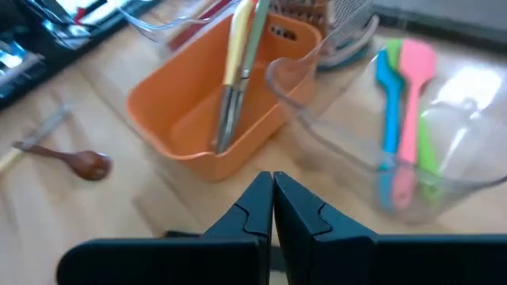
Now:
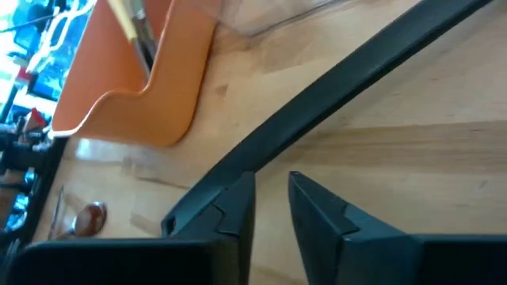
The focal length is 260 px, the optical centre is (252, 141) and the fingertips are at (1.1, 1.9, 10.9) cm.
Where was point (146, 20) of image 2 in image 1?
[246, 79]
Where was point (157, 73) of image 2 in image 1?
[236, 146]
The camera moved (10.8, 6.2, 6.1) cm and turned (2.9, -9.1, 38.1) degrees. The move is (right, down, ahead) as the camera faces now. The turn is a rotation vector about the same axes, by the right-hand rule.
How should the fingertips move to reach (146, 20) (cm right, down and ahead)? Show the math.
In image 1: (246, 79)
Lens distortion: small
With the camera's turn undone = (246, 79) rotated by (-2.9, 9.1, -38.1) degrees = (252, 96)
Disparity in x = 252 - 146 = 106 px
Pixels from centre = 252 - 252 = 0 px
Depth = (focal length * move right - pixels from centre * move ahead) / disparity = (260 * 10.8 - 0 * 6.1) / 106 = (2808 - 0) / 106 = 2808 / 106 = 26.5 cm
Right of the camera ≈ -11.0 cm
Down from the camera ≈ -12.5 cm
Offset = (right, down, depth) - fingertips = (-11.0, -12.5, 26.5) - (1.1, 1.9, 10.9) = (-12.1, -14.4, 15.6) cm
Is that point where the fingertips would close? no
